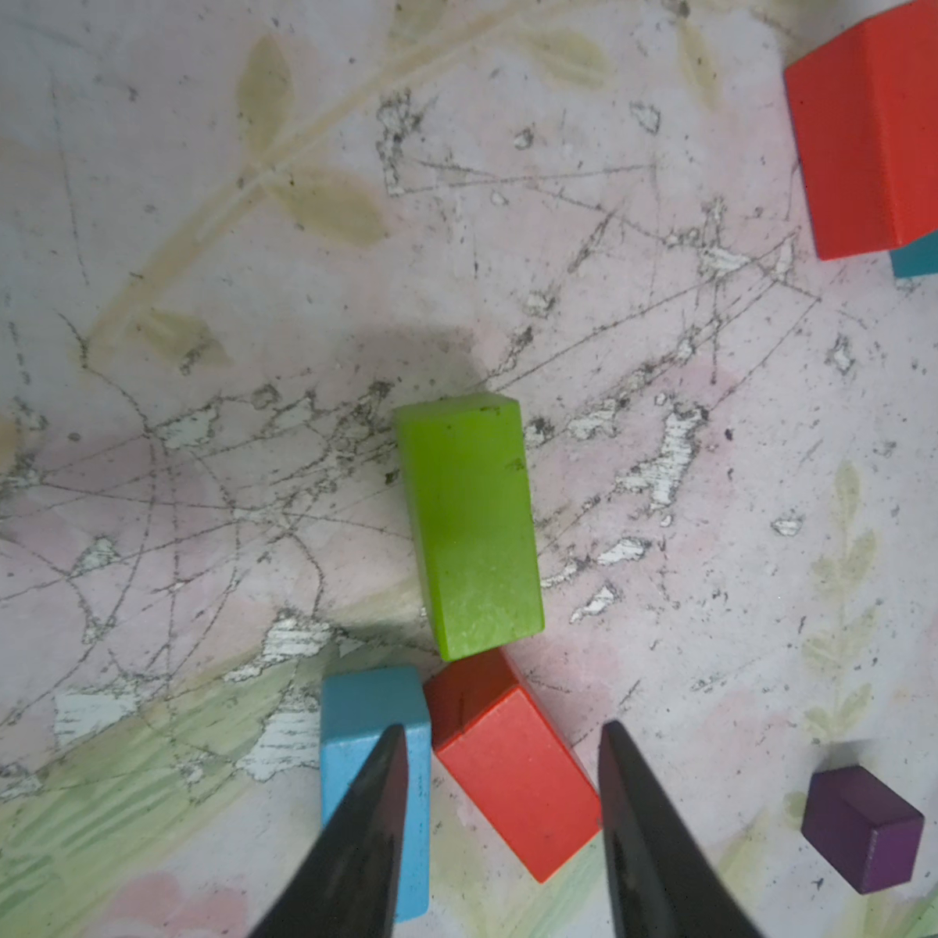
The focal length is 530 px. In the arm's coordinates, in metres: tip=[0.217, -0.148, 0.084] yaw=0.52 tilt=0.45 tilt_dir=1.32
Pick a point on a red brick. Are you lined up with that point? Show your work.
Red brick: at (517, 778)
Where the gripper would land: (450, 640)
Offset right in the picture: about 0.020 m
Offset up in the picture: about -0.042 m
Picture right, in the arm's axes = (cos(yaw), sin(yaw)) = (cos(0.52), sin(0.52)) = (0.868, 0.497)
Picture up, in the arm's axes = (-sin(yaw), cos(yaw)) = (-0.497, 0.868)
Move = offset right * picture right + offset up * picture up = 0.020 * (0.868, 0.497) + (-0.042) * (-0.497, 0.868) = (0.038, -0.027) m
Target = tip + move = (0.217, -0.148) + (0.038, -0.027) = (0.255, -0.175) m
Length of the move = sqrt(0.038^2 + (-0.027)^2) = 0.047 m
Lined up (within 0.02 m)? 0.047 >= 0.02, so no
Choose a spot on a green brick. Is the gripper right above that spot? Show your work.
Green brick: at (471, 528)
Where the gripper would land: (450, 640)
Offset right in the picture: about 0.006 m
Offset up in the picture: about 0.028 m
Picture right, in the arm's axes = (cos(yaw), sin(yaw)) = (cos(0.52), sin(0.52)) = (0.868, 0.497)
Picture up, in the arm's axes = (-sin(yaw), cos(yaw)) = (-0.497, 0.868)
Move = offset right * picture right + offset up * picture up = 0.006 * (0.868, 0.497) + 0.028 * (-0.497, 0.868) = (-0.009, 0.027) m
Target = tip + move = (0.217, -0.148) + (-0.009, 0.027) = (0.208, -0.121) m
Length of the move = sqrt((-0.009)^2 + 0.027^2) = 0.028 m
Lined up (within 0.02 m)? 0.028 >= 0.02, so no
